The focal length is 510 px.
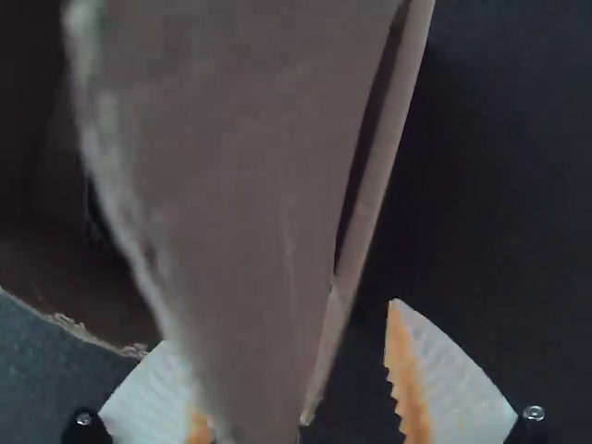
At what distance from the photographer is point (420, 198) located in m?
0.200

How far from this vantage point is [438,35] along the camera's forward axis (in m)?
0.194

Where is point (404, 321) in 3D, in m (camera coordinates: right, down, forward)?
(0.027, 0.023, 0.132)

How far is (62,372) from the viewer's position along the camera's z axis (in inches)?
9.24

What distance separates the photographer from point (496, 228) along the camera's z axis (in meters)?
0.195

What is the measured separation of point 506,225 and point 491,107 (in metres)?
0.049

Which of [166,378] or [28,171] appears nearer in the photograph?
[166,378]

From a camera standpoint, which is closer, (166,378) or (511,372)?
(166,378)

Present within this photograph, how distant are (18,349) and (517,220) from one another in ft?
0.866

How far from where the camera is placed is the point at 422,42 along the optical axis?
0.371 feet

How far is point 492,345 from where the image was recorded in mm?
198

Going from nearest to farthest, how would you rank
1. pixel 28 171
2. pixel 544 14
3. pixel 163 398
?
pixel 163 398 < pixel 544 14 < pixel 28 171

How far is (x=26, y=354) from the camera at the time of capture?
23.9 cm

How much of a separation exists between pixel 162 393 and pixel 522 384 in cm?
16.1

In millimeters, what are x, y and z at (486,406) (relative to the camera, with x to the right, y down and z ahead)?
(39, 37, 97)

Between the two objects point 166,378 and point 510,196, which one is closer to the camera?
point 166,378

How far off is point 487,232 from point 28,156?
208 millimetres

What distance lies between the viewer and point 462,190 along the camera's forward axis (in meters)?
0.197

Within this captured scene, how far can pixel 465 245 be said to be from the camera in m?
0.198

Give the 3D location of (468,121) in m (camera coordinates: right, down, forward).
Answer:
(0.068, -0.046, 0.195)

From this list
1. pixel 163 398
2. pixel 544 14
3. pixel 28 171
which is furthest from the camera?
pixel 28 171

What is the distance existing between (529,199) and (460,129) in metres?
0.041

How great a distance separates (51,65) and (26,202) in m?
0.067
